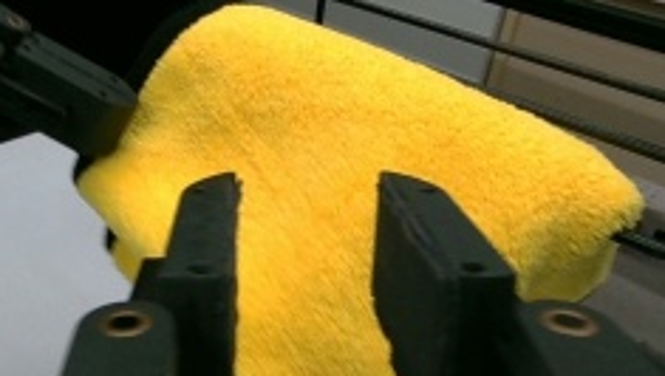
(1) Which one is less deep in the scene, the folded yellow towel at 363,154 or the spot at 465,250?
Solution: The spot at 465,250.
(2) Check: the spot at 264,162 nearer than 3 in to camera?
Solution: No.
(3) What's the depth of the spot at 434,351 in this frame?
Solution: 81 mm.
